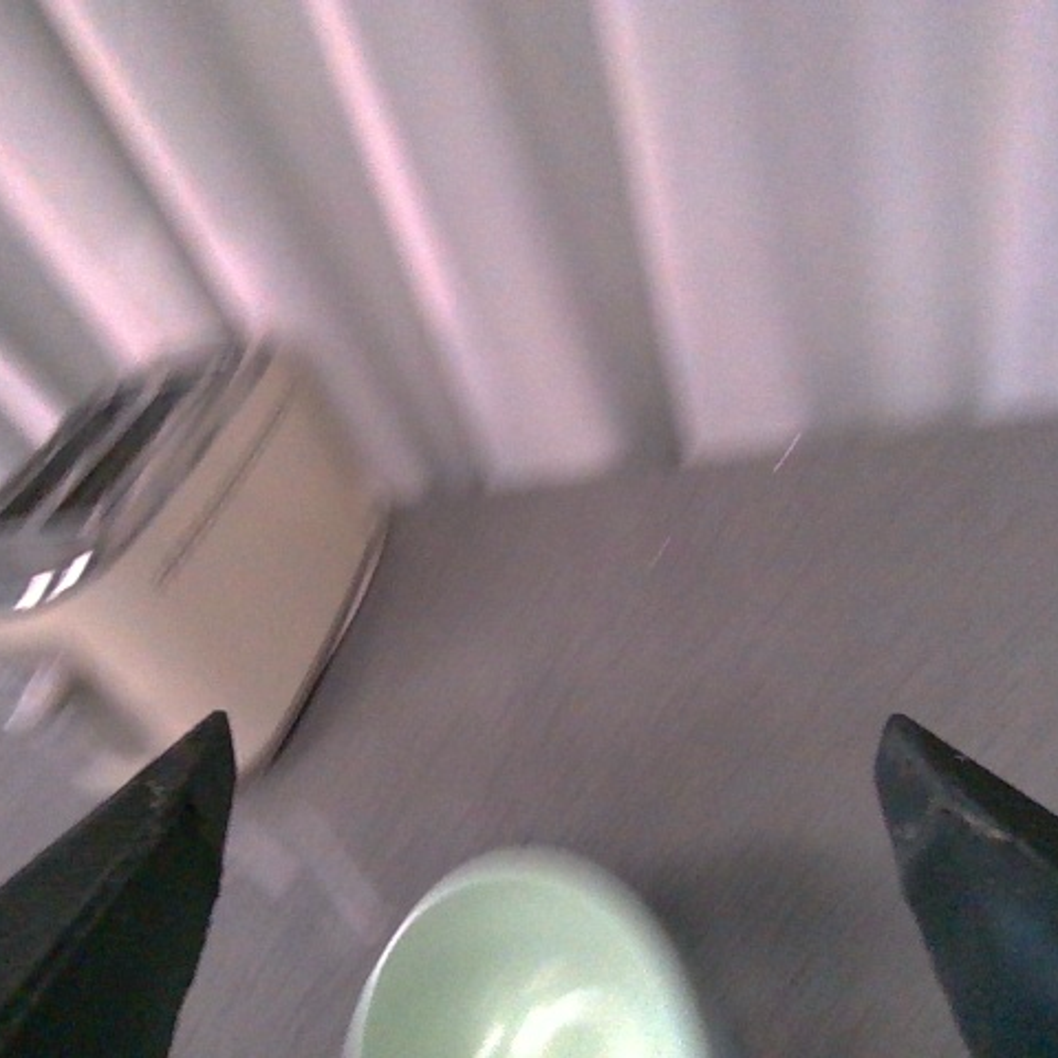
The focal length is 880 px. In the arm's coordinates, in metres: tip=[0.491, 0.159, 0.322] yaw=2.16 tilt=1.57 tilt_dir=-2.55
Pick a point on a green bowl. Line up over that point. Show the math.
Green bowl: pixel (527, 957)
Where the gripper would land: below the picture
Offset right in the picture ≈ -0.063 m
Offset up in the picture ≈ 0.137 m
Picture right, in the arm's axes = (cos(yaw), sin(yaw)) = (cos(2.16), sin(2.16)) = (-0.556, 0.831)
Picture up, in the arm's axes = (-sin(yaw), cos(yaw)) = (-0.831, -0.556)
Move = offset right × picture right + offset up × picture up = -0.063 × (-0.556, 0.831) + 0.137 × (-0.831, -0.556) = (-0.079, -0.129) m
Goal = tip + move = (0.491, 0.159) + (-0.079, -0.129) = (0.412, 0.030) m
Distance to move = √((-0.079)² + (-0.129)²) = 0.151 m
Already lined up (within 0.02 m)? 0.151 ≥ 0.02, so no
